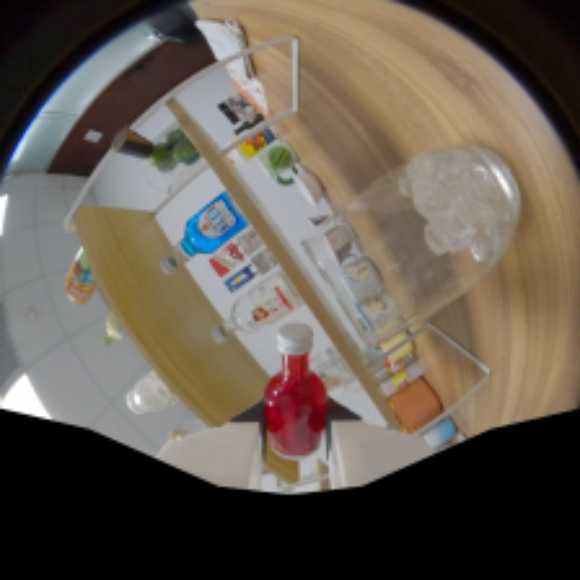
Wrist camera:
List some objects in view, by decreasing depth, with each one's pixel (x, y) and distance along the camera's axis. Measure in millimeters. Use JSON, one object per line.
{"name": "brown box", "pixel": [415, 402], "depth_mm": 601}
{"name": "clear glass bottle", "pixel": [148, 394], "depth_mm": 220}
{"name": "clear glass bottle", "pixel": [275, 296], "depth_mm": 187}
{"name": "clear glass bottle", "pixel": [221, 221], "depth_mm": 172}
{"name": "clear glass bottle", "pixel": [412, 242], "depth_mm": 70}

